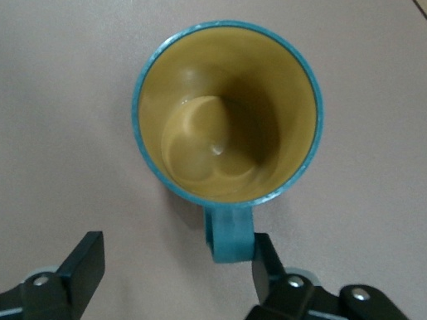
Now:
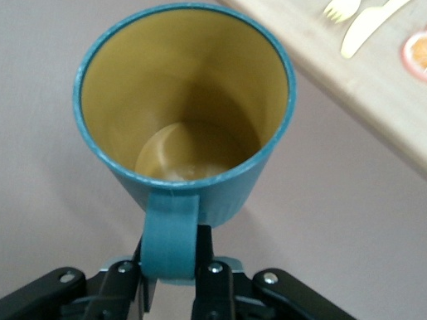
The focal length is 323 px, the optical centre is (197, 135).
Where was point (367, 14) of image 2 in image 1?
out of view
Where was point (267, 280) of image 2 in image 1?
on the gripper
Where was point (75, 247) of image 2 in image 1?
[136, 155]
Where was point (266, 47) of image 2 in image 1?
moved
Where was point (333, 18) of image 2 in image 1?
out of view
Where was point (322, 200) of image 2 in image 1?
[408, 169]
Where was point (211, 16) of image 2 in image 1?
moved
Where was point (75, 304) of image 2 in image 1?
on the gripper
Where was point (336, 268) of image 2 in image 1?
[402, 242]
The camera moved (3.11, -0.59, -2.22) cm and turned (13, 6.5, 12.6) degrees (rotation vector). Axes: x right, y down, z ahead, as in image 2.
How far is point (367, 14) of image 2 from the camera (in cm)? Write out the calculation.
In image 1: out of view, so can't triangulate
Depth ≈ 33.1 cm
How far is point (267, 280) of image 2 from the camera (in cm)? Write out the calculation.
In image 1: it moves with the camera, so can't triangulate
Depth ≈ 10.9 cm
